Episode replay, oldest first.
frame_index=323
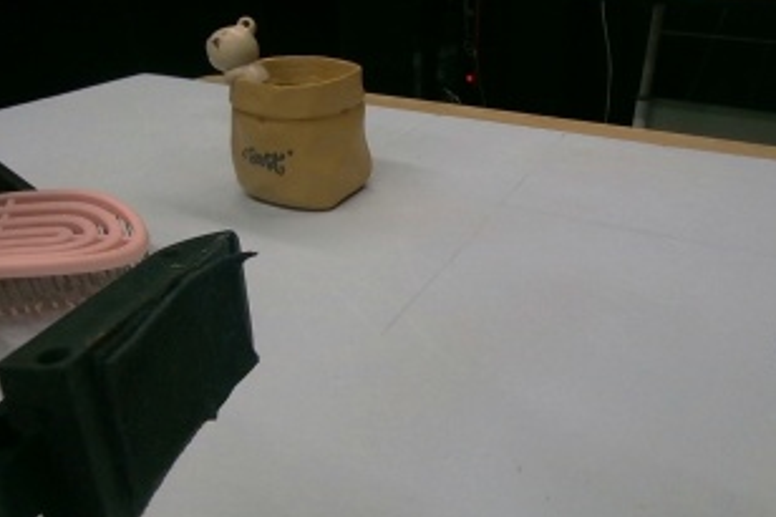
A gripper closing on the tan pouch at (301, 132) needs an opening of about 3.0 in.
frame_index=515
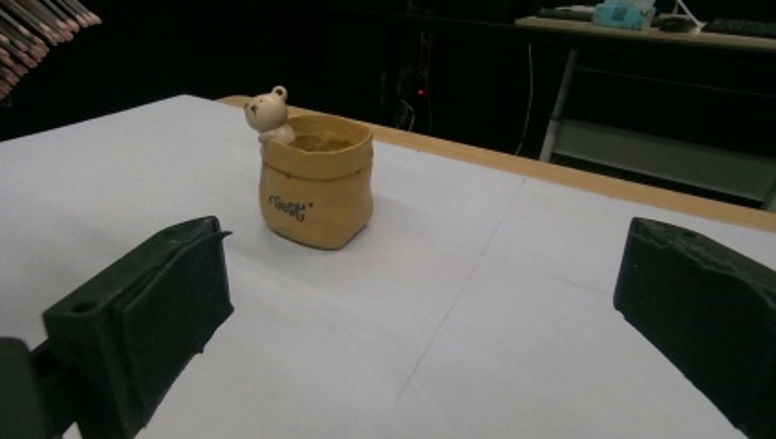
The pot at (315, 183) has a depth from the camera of 10.1 in.
